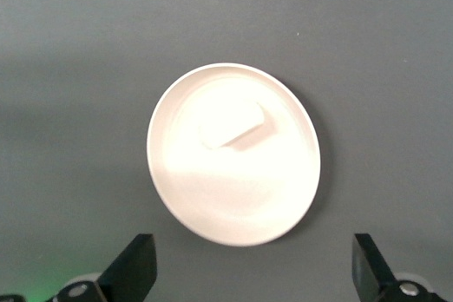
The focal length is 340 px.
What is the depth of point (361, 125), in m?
0.340
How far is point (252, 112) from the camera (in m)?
0.351
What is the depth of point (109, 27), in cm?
39.8
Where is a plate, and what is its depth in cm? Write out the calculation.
Position in the image: (235, 158)
Edges: (233, 63), (233, 245)
Apparent size = 245 - 63 = 182 px
Real size ≈ 19.9 cm
Distance = focal length · real size / apparent size = 340 · 19.9 / 182 = 37.2 cm
